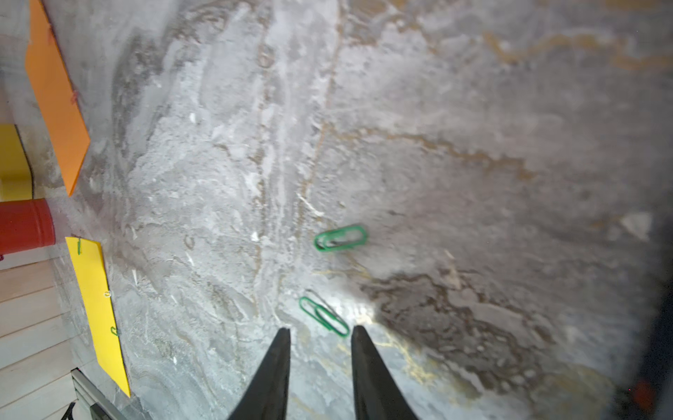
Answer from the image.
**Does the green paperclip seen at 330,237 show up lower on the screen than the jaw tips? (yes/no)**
no

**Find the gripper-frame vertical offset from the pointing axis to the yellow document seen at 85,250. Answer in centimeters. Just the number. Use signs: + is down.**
12.0

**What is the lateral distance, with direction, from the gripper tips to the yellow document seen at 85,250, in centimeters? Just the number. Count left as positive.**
35.4

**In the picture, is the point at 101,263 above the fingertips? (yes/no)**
yes

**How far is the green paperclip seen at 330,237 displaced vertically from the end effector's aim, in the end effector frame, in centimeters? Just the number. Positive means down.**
-2.6

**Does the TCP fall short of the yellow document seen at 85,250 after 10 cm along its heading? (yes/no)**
yes

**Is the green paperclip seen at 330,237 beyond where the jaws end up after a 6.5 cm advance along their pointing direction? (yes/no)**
no

